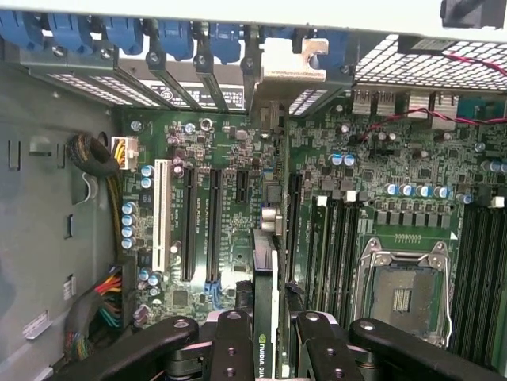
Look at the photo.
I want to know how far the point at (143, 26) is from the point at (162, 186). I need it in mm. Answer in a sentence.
It's about 128 mm.
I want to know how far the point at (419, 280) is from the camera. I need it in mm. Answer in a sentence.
It's 254 mm away.
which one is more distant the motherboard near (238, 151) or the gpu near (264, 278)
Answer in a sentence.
The farther one is the motherboard.
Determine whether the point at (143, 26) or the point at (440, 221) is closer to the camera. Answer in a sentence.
That's the point at (143, 26).
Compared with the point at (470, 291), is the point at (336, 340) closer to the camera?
yes
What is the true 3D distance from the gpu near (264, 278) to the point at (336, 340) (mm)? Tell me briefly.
Estimated: 48 mm.
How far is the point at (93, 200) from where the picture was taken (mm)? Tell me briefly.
Roughly 217 mm.
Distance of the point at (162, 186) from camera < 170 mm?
no
